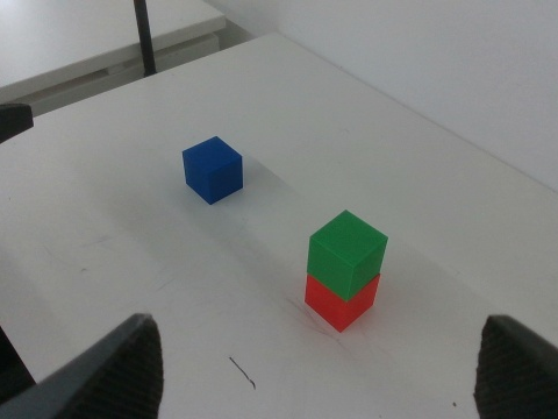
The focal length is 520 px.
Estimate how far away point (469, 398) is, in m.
0.480
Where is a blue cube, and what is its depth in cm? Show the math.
Position in the image: (214, 168)
Endpoints: (200, 143), (226, 194)
Apparent span = √((226 - 200)² + (194 - 143)²) = 57 px
Real span ≈ 6.6 cm
Distance = focal length × real span / apparent span = 520 × 6.6 / 57 = 60.2 cm
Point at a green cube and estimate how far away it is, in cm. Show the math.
Position in the image: (348, 243)
Endpoints: (322, 283), (367, 224)
Apparent span = √((367 - 322)² + (283 - 224)²) = 74 px
Real span ≈ 6.9 cm
Distance = focal length × real span / apparent span = 520 × 6.9 / 74 = 48.5 cm
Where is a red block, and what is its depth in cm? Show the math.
Position in the image: (340, 312)
Endpoints: (307, 303), (372, 302)
Apparent span = √((372 - 307)² + (303 - 302)²) = 65 px
Real span ≈ 6.5 cm
Distance = focal length × real span / apparent span = 520 × 6.5 / 65 = 52.0 cm
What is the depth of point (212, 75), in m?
0.826
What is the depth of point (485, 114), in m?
0.703
